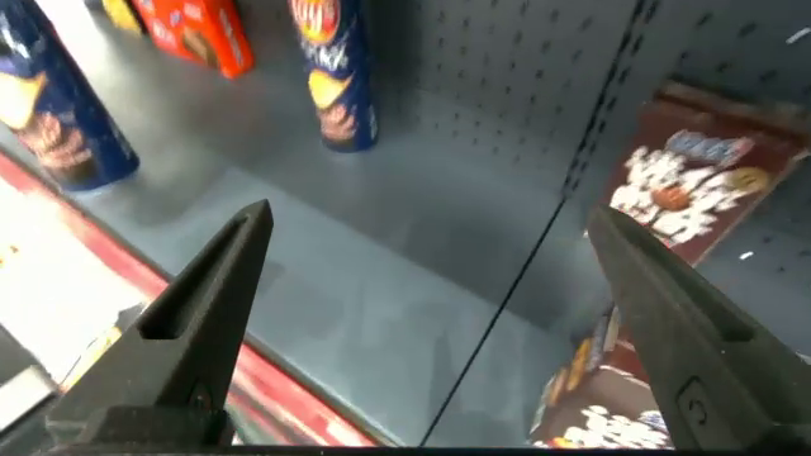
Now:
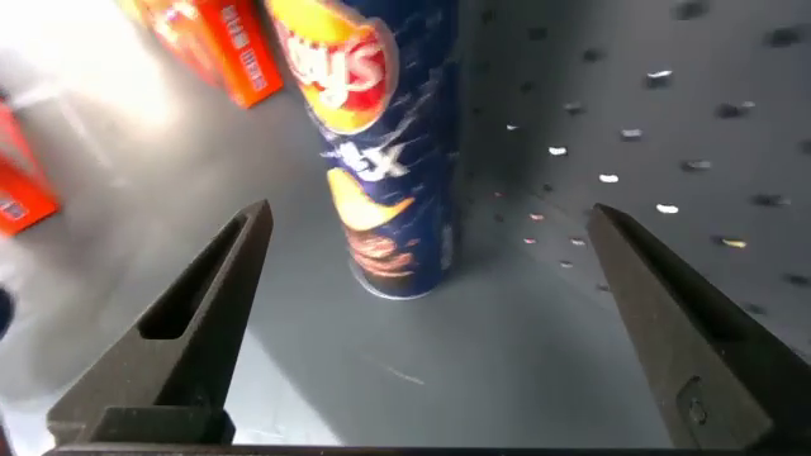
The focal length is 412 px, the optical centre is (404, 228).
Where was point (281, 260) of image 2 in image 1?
[278, 154]
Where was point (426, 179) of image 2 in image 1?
[357, 67]
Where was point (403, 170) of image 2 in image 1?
[347, 59]
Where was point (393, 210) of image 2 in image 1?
[344, 83]
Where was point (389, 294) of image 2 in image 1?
[342, 151]
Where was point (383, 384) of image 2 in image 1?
[350, 193]
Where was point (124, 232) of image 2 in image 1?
[167, 155]
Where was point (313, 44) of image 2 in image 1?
[306, 3]
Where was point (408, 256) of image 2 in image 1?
[353, 117]
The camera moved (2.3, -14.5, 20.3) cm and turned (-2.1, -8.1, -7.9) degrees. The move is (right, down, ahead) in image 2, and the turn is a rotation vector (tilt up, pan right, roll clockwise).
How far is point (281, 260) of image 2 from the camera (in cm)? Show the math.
Same point in image 1: (278, 154)
Lens distortion: small
Corrected for the turn = (278, 154) rotated by (2.1, 8.1, 7.9) degrees = (351, 128)
Shift in y = 128 − 260 = -132 px
Pixels from centre = 128 − 228 = -100 px
Depth = (focal length × move down − pixels from centre × move ahead) / shift = (412 × (-14.5) − (-100) × 20.3) / (-132) = (-5974 − (-2030)) / (-132) = -3944 / (-132) = 29.9 cm
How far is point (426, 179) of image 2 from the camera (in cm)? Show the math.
Same point in image 1: (357, 67)
Lens distortion: small
Corrected for the turn = (357, 67) rotated by (2.1, 8.1, 7.9) degrees = (439, 49)
Shift in y = 49 − 179 = -130 px
Pixels from centre = 49 − 228 = -179 px
Depth = (focal length × move down − pixels from centre × move ahead) / shift = (412 × (-14.5) − (-179) × 20.3) / (-130) = (-5974 − (-3633.7)) / (-130) = -2340.3 / (-130) = 18.0 cm
